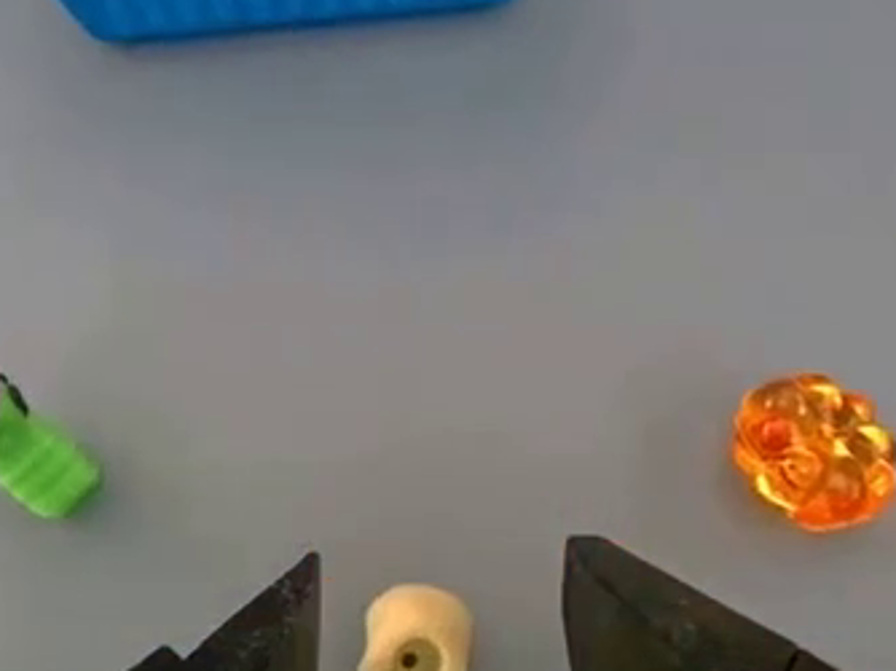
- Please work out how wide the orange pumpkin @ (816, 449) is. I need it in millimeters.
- About 20 mm
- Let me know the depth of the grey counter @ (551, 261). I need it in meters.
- About 0.151 m
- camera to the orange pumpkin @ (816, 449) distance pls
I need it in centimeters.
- About 12.3 cm
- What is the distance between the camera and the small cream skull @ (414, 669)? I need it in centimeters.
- About 12.4 cm
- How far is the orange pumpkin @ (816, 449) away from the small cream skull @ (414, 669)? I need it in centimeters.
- About 6.6 cm
